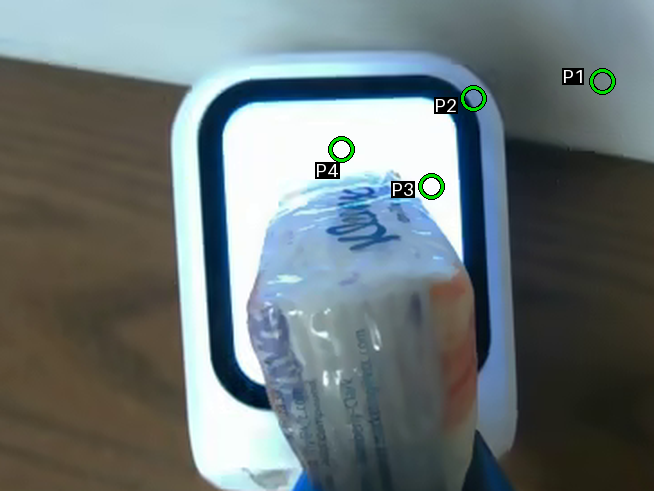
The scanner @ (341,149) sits 5.9 in from the camera.
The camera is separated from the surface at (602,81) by 8.2 in.
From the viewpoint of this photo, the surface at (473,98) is 6.0 in away.
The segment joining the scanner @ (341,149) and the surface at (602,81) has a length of 4.7 in.
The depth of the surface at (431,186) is 5.8 in.
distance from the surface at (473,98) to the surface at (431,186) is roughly 1.1 in
